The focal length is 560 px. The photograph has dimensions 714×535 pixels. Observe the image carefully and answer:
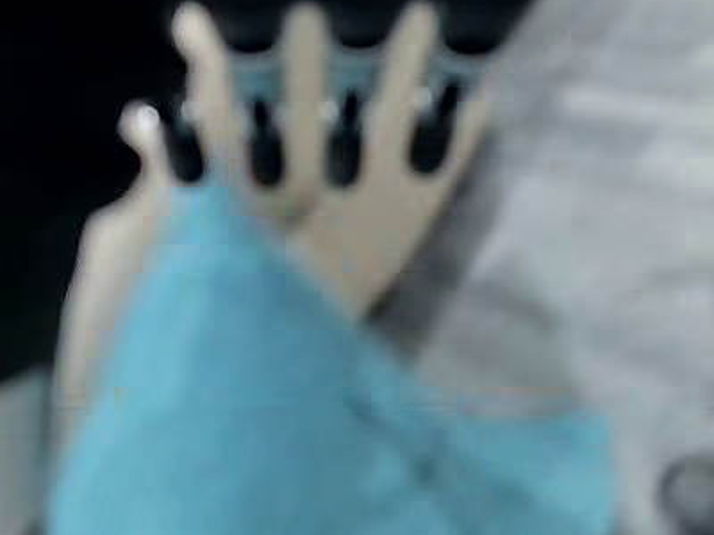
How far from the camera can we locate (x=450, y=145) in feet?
0.45

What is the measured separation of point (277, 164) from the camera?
0.15 meters

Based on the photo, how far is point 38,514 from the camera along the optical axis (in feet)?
0.56

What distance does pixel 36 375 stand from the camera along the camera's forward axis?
0.14 m

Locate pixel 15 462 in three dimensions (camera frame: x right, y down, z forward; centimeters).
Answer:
(-9.4, 5.4, 14.8)

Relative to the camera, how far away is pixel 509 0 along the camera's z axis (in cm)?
8.8

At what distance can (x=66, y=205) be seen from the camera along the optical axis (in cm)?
11.3

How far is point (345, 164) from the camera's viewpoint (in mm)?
153

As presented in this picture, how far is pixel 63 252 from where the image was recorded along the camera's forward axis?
4.86 inches

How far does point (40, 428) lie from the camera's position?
0.492 feet
